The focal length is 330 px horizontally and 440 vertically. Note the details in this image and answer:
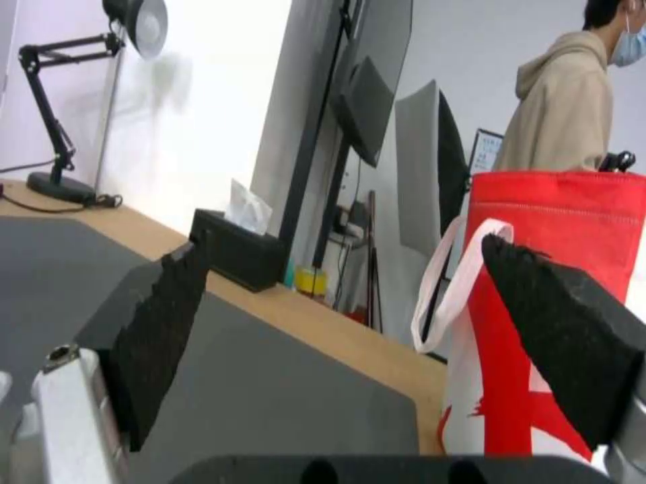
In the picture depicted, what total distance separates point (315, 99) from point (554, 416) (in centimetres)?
90.7

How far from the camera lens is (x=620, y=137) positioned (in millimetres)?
2541

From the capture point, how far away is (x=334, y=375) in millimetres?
545

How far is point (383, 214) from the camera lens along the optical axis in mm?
3121

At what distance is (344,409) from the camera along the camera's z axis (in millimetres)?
473

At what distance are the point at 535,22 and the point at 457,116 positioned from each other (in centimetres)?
80.9

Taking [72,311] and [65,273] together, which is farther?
[65,273]

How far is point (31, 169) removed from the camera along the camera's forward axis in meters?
1.087

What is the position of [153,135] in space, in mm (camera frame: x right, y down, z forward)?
(-537, -254, 1024)

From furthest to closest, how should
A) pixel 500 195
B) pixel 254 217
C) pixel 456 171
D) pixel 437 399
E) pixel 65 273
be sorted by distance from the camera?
pixel 456 171 > pixel 254 217 > pixel 437 399 > pixel 65 273 > pixel 500 195

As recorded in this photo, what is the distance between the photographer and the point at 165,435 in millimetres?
321

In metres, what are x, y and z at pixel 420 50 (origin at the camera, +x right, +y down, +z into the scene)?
(0.873, -1.328, 3.007)

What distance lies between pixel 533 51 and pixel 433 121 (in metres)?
1.755

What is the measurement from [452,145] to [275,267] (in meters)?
1.317

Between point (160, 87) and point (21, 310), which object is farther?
point (160, 87)

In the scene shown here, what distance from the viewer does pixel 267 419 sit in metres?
0.396

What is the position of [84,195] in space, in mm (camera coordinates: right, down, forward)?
(-636, -96, 865)

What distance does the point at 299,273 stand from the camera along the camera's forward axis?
117.0cm

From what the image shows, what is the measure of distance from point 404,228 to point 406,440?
1.736 metres

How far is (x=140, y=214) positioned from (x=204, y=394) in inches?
30.67

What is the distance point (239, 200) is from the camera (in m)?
0.814

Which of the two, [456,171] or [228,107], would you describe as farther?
[456,171]

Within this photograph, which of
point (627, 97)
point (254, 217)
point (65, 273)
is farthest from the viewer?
point (627, 97)
